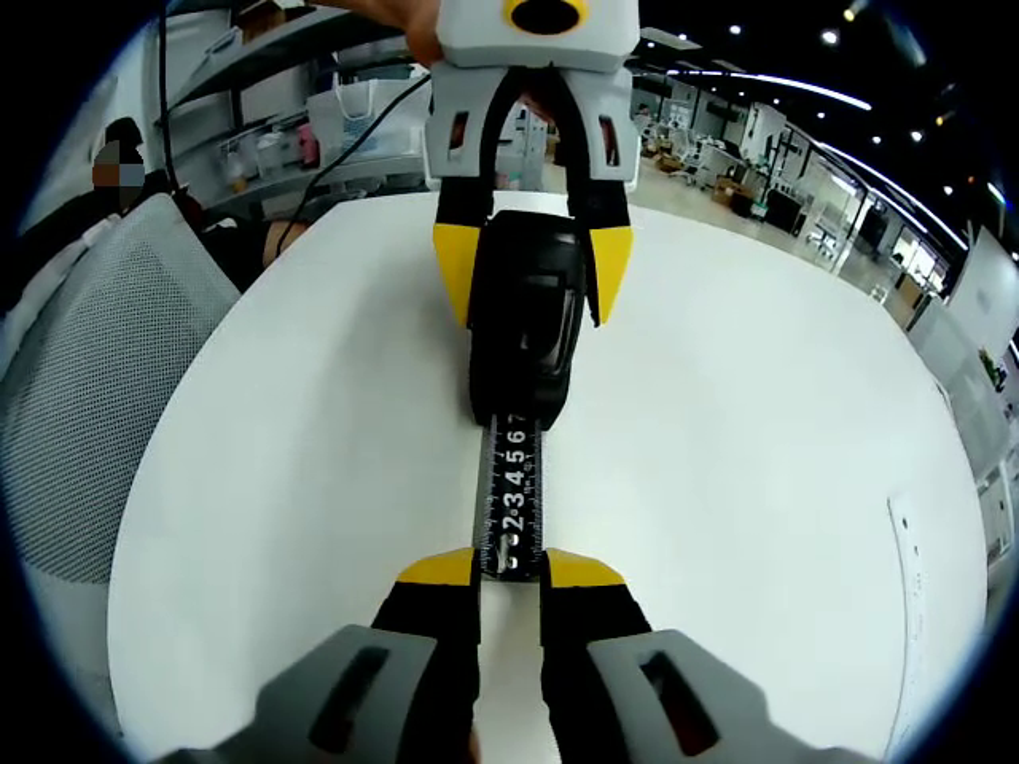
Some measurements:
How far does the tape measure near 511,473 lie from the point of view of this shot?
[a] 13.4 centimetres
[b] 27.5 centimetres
[a] 13.4 centimetres
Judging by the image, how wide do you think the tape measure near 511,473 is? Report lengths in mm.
22 millimetres.
